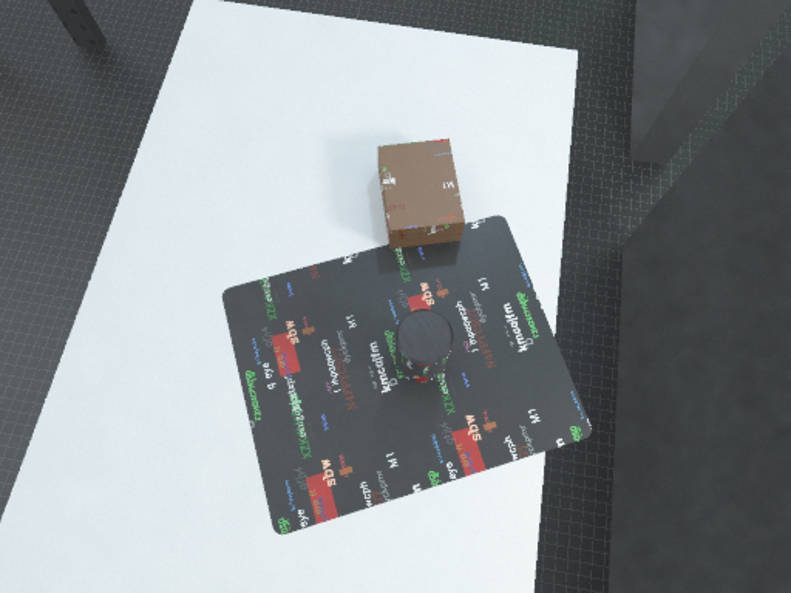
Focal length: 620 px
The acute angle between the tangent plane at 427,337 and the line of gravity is 90 degrees.
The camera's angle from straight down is 21 degrees.
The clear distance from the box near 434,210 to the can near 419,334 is 13.8 cm.
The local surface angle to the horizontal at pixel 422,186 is 0 degrees.
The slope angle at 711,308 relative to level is 90 degrees.
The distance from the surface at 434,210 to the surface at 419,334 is 20.8 cm.
